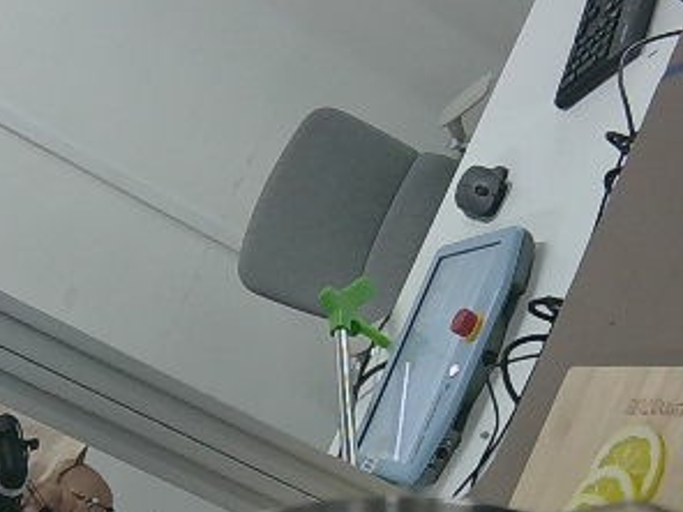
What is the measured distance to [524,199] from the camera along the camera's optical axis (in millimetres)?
1255

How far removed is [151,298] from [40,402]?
79.54 inches

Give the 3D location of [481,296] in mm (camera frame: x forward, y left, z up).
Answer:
(1143, -148, -43)

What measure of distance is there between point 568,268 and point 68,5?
6.350ft

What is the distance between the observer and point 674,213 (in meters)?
0.711

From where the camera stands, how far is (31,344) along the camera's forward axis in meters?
0.641

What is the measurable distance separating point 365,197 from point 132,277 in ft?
2.356

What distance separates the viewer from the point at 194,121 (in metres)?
2.732

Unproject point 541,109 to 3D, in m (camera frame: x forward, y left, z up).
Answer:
(1.363, -0.247, 0.180)

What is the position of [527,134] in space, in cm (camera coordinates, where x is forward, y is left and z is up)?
(136.1, -23.0, 14.9)

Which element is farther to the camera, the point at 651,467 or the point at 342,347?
the point at 342,347

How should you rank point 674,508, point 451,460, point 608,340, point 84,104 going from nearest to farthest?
point 674,508
point 608,340
point 451,460
point 84,104

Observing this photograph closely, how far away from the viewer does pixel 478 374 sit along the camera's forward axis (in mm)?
1081

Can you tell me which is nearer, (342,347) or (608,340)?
(608,340)

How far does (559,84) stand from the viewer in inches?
51.05

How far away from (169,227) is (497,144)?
1.379 meters

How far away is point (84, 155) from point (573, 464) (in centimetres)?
215.6

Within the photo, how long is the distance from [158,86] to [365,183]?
75.1cm

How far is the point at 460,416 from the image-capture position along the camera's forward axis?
1078 mm

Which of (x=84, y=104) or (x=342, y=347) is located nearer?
(x=342, y=347)

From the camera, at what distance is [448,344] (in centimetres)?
115.7

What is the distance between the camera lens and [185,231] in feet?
8.809

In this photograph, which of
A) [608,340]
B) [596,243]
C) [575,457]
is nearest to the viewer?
[575,457]
